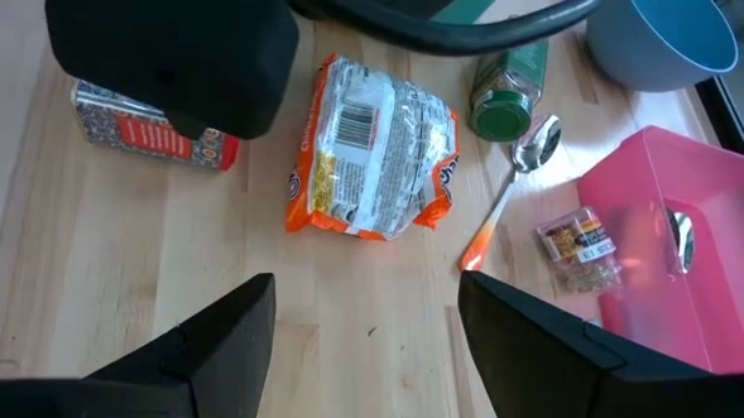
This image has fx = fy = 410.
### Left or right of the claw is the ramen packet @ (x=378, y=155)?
Right

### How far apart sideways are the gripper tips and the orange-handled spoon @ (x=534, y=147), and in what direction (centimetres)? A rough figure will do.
15 cm right

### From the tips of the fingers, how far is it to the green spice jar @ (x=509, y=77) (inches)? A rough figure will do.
Around 11 in

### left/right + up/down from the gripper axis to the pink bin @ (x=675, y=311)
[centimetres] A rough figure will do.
21 cm right, 9 cm down

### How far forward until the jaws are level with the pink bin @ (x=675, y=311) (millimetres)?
Around 135 mm

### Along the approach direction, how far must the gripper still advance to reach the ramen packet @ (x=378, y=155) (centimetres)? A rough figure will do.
Around 16 cm

